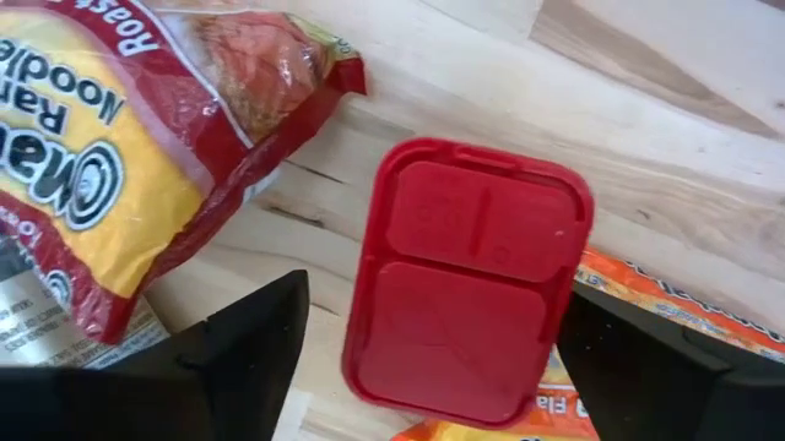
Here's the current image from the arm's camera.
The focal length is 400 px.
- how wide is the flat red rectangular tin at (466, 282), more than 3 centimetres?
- yes
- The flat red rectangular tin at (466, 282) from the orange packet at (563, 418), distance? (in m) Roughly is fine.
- About 0.10 metres apart.
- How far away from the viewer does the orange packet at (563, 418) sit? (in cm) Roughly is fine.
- It's about 15 centimetres away.
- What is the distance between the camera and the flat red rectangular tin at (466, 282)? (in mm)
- Depth: 87 millimetres.
